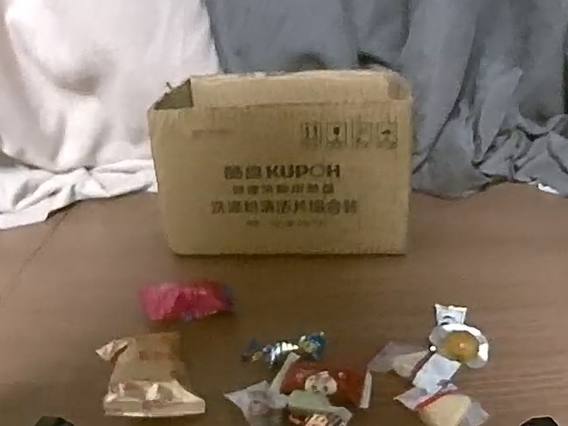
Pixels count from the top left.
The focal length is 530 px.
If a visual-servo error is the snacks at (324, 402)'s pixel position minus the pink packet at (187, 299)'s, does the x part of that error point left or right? right
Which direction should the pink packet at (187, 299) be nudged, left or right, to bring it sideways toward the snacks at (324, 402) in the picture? right
